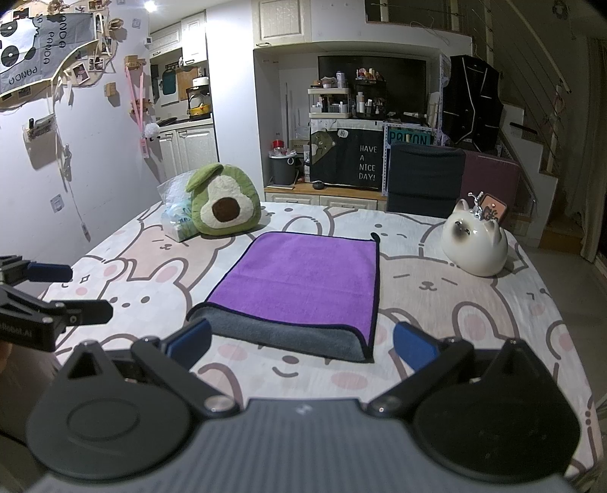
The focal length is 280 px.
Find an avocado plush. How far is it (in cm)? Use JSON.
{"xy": [226, 206], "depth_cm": 65.9}
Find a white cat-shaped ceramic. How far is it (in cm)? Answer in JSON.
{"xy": [475, 244], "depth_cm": 49.0}
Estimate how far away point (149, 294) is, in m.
0.507
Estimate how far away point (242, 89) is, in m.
1.975
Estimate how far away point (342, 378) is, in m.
0.350
